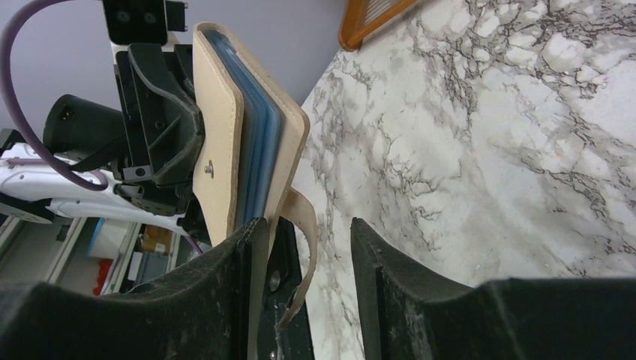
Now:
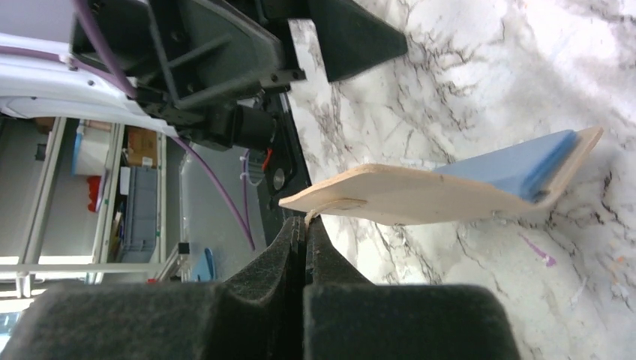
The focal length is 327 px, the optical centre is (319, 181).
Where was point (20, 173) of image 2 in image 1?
[38, 252]
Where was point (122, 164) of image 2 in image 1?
[136, 249]
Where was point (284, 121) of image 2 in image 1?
[285, 226]
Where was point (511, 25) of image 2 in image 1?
[465, 165]
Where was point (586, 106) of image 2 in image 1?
[525, 240]
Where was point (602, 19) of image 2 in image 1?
[530, 170]
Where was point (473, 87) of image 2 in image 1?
[439, 213]
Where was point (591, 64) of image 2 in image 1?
[525, 204]
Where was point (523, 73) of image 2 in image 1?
[476, 206]
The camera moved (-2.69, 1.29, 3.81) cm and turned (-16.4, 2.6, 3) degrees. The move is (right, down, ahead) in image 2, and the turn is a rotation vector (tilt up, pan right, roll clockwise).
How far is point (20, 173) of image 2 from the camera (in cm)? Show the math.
In image 1: (38, 252)
Lens distortion: small
Without the rotation = (38, 252) rotated by (16.4, -2.6, -3) degrees = (21, 173)
Disparity in x = 21 - 20 = 1 px, too small to triangulate
Depth by eye ≈ 193.6 cm
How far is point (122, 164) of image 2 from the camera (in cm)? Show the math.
In image 1: (136, 249)
Lens distortion: small
Without the rotation = (136, 249) rotated by (16.4, -2.6, -3) degrees = (122, 165)
Disparity in y = 165 - 164 = 1 px, too small to triangulate
Depth by eye ≈ 220.4 cm
